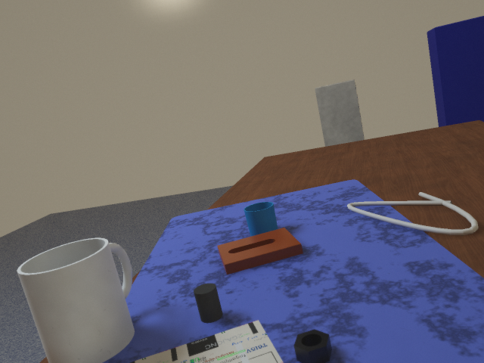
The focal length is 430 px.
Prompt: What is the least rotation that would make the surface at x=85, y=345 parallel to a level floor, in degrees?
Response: 90 deg

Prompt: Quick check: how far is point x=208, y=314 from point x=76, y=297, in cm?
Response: 12.5 centimeters

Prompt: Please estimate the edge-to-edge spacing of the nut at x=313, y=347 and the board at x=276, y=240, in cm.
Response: 18.9 centimeters

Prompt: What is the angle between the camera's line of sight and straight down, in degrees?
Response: 79 deg

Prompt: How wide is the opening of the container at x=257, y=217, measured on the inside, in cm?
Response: 4.3 centimeters

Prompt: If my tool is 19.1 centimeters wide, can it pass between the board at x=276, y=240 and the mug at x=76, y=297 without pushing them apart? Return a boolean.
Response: false

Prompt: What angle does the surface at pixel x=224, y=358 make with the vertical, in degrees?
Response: 90 deg

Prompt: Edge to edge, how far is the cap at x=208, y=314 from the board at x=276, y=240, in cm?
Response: 8.7 centimeters

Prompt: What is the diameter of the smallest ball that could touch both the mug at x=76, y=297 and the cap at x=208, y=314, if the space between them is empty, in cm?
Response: 6.9 centimeters

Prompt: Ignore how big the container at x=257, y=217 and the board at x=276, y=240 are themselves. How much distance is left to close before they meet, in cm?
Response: 1.9 centimeters

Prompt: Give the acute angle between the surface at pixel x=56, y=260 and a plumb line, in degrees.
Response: 0 deg

